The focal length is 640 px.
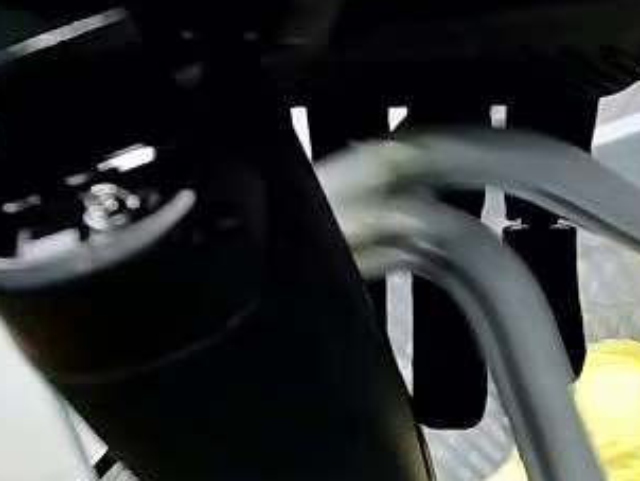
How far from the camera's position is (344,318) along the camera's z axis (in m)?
0.062

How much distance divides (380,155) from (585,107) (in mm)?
31

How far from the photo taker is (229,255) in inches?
2.17

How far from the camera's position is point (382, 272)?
0.093m

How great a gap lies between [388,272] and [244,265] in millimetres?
42

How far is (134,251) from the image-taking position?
0.053 metres

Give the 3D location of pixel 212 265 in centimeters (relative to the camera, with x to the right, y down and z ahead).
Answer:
(-0.9, 0.2, 5.5)

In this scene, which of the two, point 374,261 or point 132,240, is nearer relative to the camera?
point 132,240

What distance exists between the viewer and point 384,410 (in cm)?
6.8

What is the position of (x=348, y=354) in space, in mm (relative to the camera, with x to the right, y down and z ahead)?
(3, 11, 63)

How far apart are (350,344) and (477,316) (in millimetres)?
35

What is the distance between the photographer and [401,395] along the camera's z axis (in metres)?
0.072

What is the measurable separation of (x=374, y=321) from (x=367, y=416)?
0.034ft

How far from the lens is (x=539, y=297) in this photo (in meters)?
0.093

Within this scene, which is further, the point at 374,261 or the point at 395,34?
the point at 374,261

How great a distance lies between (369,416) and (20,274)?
1.38 inches

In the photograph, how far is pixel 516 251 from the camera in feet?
0.338

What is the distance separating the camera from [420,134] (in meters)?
0.093

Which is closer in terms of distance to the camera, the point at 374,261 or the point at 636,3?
the point at 636,3

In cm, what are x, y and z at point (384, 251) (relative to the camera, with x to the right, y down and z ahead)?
(0.9, 0.2, 9.3)

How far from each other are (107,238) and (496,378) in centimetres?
6.4
